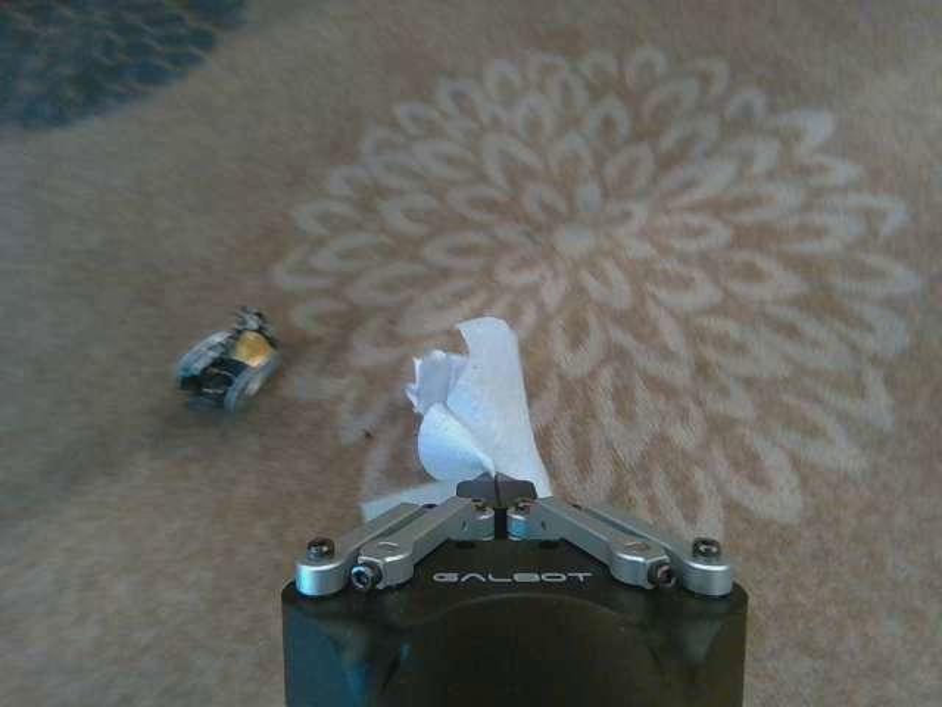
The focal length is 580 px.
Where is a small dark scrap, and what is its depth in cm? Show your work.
Location: (228, 367)
Endpoints: (188, 397), (271, 334)
Size in the image = √((271 − 188)² + (397 − 334)²) = 104 px
Physical size ≈ 6.5 cm
Distance from the camera = focal length × physical size ÷ size in the image = 580 × 6.5 ÷ 104 = 36.2 cm
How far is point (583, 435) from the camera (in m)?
0.356
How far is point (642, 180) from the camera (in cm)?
44.3
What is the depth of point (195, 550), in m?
0.354
